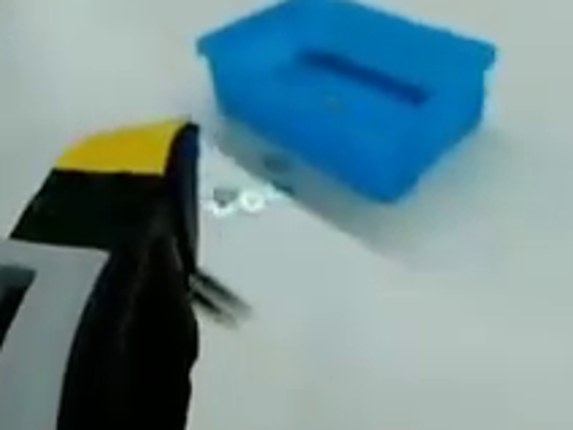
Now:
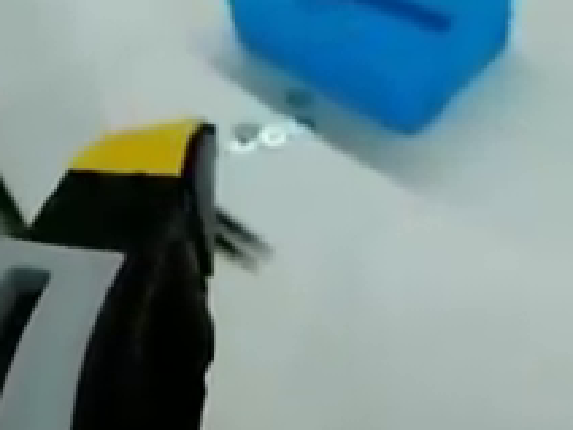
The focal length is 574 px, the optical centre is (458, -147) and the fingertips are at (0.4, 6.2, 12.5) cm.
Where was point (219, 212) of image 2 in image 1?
[199, 257]
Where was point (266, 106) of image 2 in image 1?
[244, 172]
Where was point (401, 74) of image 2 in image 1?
[379, 144]
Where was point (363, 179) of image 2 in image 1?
[341, 246]
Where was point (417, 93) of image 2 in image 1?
[395, 163]
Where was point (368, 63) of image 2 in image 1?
[347, 133]
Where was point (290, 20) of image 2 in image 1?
[270, 89]
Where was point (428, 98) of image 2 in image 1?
[405, 169]
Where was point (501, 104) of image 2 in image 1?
[477, 178]
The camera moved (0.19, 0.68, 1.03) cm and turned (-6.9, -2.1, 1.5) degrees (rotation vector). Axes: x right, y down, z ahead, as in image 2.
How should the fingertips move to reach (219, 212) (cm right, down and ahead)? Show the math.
Match in image 1: (199, 257)
Lens distortion: too large to triangulate
Depth by eye ~ 22.2 cm
Right of the camera ~ -11.6 cm
Down from the camera ~ 17.5 cm
From the fingertips = (right, down, depth) - fingertips = (-11.6, 17.5, 22.2) - (0.4, 6.2, 12.5) = (-12.0, 11.3, 9.7) cm
Between the fingers? no
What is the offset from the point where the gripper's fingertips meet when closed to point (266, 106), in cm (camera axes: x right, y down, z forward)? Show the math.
Match in image 1: (244, 172)
Lens distortion: too large to triangulate
Depth by eye ~ 30.1 cm
Right of the camera ~ -11.3 cm
Down from the camera ~ 14.9 cm
From the fingertips = (right, down, depth) - fingertips = (-11.3, 14.9, 30.1) - (0.4, 6.2, 12.5) = (-11.7, 8.7, 17.6) cm
Between the fingers? no
